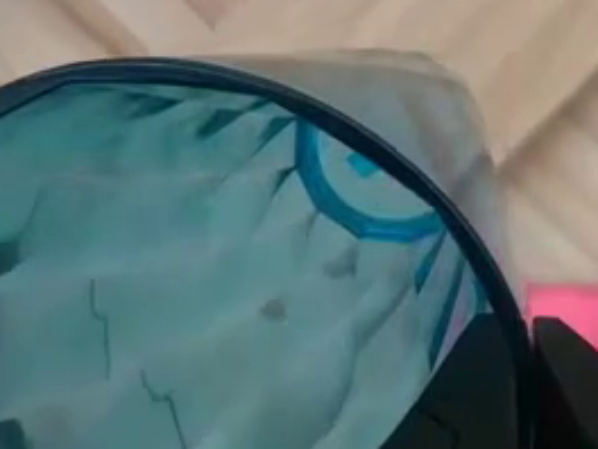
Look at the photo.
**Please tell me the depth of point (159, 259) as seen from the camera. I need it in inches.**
about 6.3 inches

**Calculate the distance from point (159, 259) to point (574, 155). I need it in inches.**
about 13.8 inches

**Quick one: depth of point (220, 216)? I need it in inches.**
about 6.6 inches

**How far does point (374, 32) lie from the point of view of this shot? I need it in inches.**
about 18.0 inches

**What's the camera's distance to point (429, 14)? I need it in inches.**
about 17.6 inches

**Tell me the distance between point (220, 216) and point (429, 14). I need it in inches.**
about 12.7 inches

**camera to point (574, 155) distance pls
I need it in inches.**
about 17.4 inches

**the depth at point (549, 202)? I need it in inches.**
about 17.4 inches

